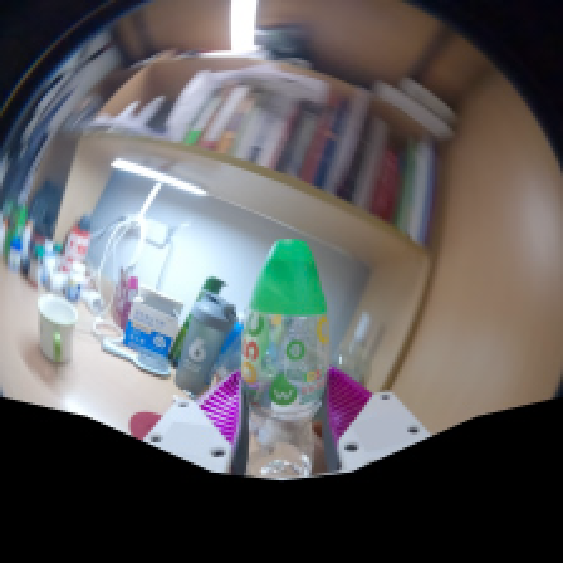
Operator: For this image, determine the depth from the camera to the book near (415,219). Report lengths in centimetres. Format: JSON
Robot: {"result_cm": 37.2}
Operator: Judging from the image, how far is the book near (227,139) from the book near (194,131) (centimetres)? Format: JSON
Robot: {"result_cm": 9.8}
